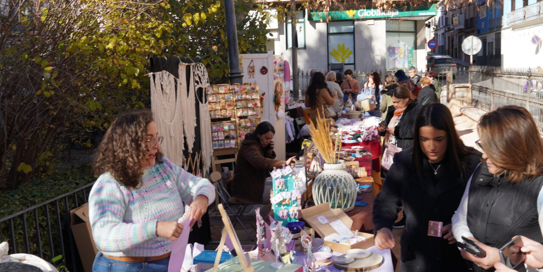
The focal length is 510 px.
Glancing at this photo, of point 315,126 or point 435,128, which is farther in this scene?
point 315,126

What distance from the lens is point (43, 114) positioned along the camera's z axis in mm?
4738

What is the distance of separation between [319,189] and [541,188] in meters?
2.05

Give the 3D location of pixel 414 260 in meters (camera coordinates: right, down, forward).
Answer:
(0.72, 0.63, 2.58)

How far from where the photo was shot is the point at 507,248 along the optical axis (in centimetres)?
190

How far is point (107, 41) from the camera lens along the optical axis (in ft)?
16.3

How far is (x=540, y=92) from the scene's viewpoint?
34.0ft

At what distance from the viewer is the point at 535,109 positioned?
10.7 metres

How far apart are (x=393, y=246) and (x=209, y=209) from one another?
459 centimetres

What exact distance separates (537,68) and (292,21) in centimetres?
915

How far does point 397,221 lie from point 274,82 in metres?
3.19

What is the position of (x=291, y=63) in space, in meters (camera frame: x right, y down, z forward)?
(0.91, -3.30, 23.34)

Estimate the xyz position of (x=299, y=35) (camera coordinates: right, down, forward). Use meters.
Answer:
(1.24, -4.43, 22.34)

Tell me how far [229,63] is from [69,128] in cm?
224

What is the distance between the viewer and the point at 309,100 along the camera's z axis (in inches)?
354

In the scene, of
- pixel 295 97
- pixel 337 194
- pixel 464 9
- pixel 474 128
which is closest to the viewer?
pixel 337 194

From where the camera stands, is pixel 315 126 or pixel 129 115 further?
pixel 315 126

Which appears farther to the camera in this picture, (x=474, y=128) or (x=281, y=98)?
(x=474, y=128)

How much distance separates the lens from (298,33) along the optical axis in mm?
22266

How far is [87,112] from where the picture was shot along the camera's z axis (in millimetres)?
4680

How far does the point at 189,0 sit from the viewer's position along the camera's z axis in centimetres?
742

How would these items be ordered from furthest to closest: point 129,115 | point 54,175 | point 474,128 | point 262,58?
point 474,128, point 262,58, point 54,175, point 129,115

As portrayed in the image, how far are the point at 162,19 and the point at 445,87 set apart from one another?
1932cm
